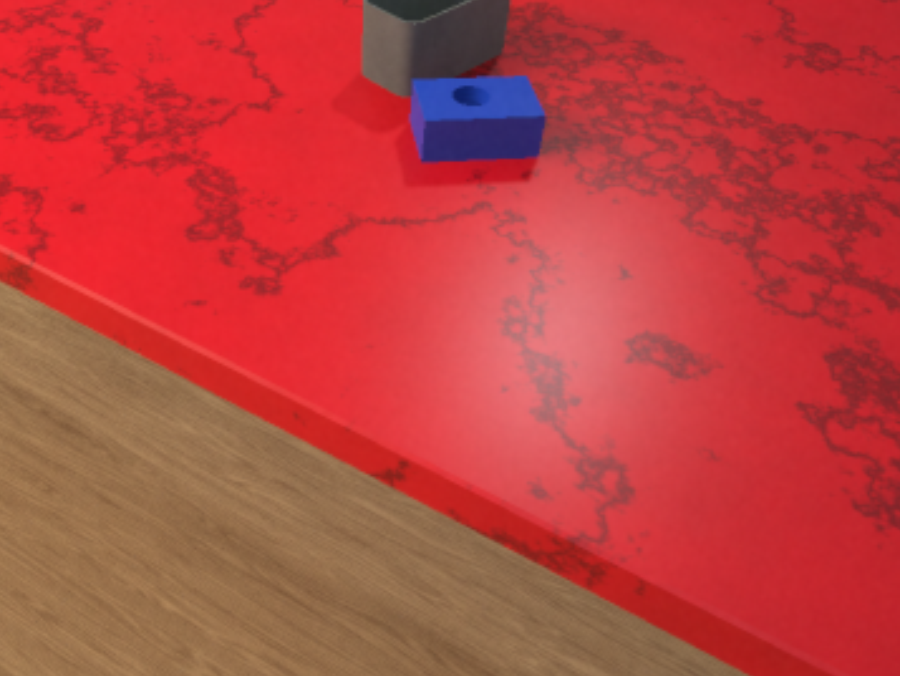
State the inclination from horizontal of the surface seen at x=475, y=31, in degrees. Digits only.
90
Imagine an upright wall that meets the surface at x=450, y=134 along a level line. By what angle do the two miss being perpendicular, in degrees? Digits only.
90
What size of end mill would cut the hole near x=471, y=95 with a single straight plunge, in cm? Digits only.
2
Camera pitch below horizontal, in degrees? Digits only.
46
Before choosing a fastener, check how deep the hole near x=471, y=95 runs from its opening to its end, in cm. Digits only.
1
